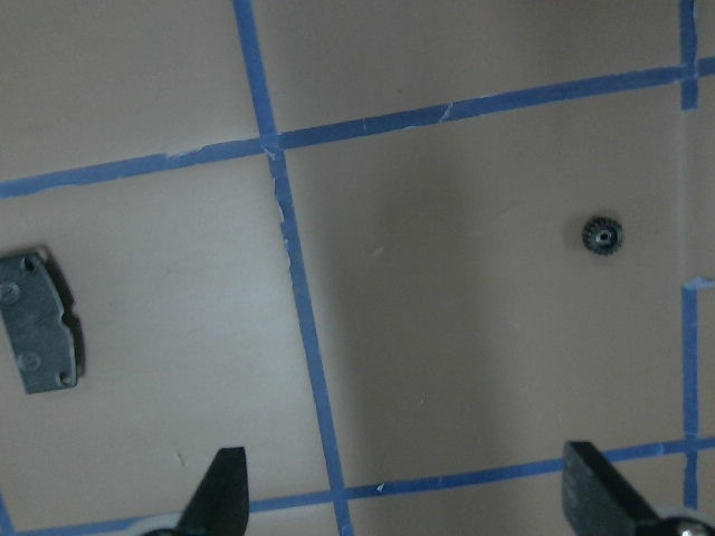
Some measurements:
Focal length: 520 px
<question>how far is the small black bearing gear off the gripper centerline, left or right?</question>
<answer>0.131 m to the right</answer>
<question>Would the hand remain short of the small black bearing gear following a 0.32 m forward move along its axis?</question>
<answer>no</answer>
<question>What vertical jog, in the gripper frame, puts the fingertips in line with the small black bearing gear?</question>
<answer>0.061 m up</answer>
